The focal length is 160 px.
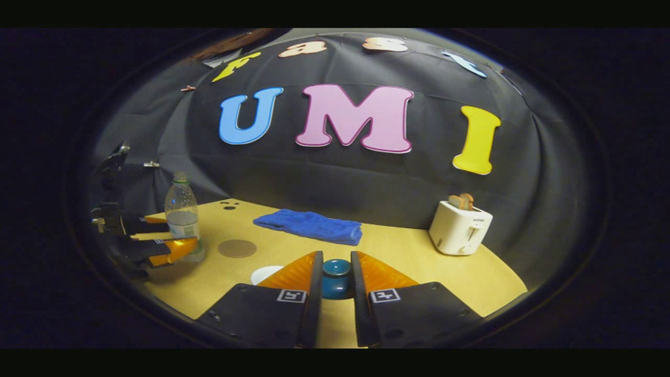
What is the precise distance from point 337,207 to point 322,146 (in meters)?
0.26

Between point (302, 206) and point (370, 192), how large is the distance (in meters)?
0.27

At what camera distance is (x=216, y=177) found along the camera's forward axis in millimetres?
647

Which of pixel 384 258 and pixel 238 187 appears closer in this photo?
pixel 384 258

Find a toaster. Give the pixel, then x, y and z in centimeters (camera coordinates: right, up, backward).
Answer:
(459,229), at (33.8, -8.6, -31.6)

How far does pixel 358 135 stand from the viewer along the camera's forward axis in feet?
1.55

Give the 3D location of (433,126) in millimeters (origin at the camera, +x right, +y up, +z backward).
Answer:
(334, 287, -396)

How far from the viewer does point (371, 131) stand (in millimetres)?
455

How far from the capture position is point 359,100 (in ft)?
1.37

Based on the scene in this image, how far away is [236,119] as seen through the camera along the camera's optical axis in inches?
20.87

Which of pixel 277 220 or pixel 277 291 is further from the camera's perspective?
pixel 277 220

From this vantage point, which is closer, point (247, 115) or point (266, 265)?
point (266, 265)

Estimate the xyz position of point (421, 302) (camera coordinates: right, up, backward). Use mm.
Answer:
(42, -56, -50)

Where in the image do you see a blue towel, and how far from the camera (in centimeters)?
[308,226], 49.8 centimeters

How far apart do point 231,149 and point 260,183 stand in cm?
26.8

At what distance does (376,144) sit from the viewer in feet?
1.54

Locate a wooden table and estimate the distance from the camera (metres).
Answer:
[408, 252], 0.391 metres

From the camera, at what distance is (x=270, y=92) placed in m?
0.45

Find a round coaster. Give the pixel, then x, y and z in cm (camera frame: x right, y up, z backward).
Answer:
[236,247], at (-24.8, -13.4, -32.2)

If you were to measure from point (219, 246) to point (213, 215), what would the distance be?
10.61 inches

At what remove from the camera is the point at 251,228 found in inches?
17.82
